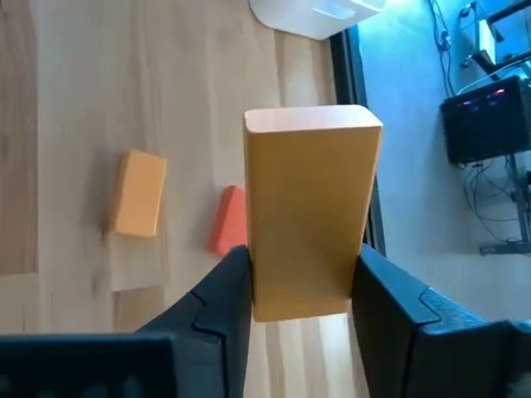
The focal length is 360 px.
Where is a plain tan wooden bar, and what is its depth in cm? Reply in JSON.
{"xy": [311, 210], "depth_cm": 8.6}
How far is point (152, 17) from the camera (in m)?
0.303
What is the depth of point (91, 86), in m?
0.263
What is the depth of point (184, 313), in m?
0.066
